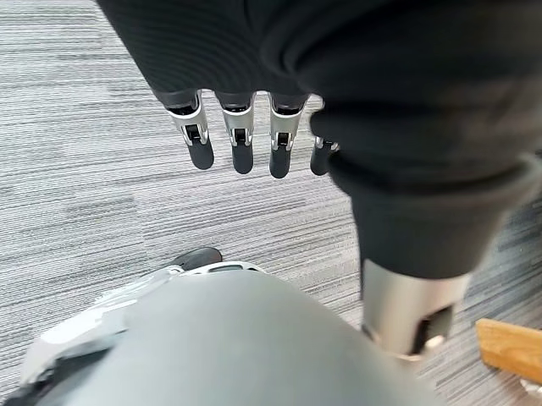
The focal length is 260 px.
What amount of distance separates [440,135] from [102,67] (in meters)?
0.742

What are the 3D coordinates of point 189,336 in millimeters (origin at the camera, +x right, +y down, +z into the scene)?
(-29, 39, 88)

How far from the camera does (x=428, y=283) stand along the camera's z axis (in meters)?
0.067

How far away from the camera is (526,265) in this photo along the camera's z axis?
912 millimetres

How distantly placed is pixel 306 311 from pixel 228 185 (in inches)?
21.30

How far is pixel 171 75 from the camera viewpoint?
8.3 cm

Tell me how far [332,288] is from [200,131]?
560mm

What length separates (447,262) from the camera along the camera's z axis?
0.211 ft

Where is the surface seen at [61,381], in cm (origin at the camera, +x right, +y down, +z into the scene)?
(-6.8, 5.2, 8.3)

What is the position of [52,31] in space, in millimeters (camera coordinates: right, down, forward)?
(-482, -402, 563)

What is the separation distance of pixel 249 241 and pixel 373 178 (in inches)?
21.35

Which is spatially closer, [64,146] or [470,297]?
[64,146]

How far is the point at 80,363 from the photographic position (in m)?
0.089

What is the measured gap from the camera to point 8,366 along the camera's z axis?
0.466m

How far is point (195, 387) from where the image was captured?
0.073 metres

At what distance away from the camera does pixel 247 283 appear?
108 millimetres

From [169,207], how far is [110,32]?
430 mm

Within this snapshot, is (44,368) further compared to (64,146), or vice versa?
(64,146)

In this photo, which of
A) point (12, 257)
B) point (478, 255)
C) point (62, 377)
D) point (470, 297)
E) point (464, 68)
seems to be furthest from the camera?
point (470, 297)

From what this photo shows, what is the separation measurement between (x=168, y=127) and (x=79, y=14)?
320 millimetres

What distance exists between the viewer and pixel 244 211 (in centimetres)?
60.5

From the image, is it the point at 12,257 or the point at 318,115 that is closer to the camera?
the point at 318,115

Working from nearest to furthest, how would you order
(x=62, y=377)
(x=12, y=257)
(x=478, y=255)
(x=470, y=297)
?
(x=478, y=255) → (x=62, y=377) → (x=12, y=257) → (x=470, y=297)
